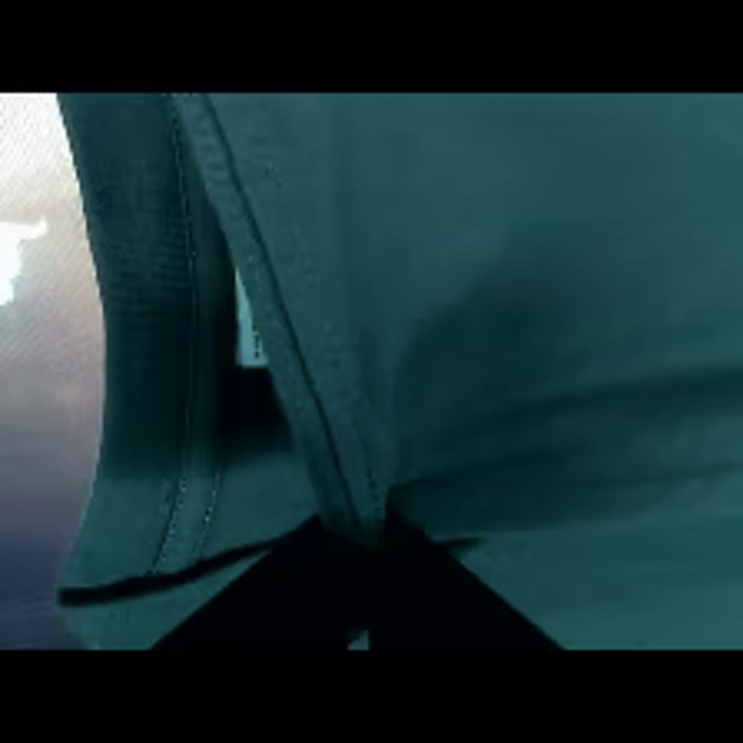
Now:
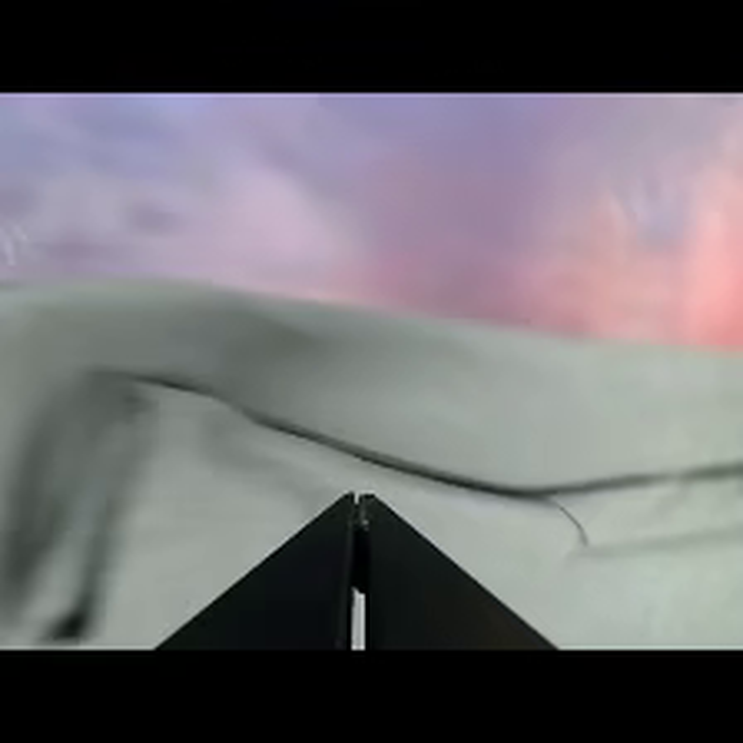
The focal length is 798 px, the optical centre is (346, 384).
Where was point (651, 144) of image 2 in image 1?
out of view
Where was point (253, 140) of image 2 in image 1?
out of view
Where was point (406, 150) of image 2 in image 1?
out of view
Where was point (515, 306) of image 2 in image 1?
out of view
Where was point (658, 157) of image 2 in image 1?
out of view
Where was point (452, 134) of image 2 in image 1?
out of view
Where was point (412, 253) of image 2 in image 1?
out of view
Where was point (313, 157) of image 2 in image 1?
out of view
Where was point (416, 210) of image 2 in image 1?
out of view
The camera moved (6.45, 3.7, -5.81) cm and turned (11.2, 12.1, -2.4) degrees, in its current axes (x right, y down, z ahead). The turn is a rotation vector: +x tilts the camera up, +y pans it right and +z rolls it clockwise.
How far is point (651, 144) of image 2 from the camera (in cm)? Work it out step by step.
In image 1: out of view, so can't triangulate
Depth by eye ~ 34.0 cm
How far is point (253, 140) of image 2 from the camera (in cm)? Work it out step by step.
In image 1: out of view, so can't triangulate
Depth by eye ~ 27.1 cm
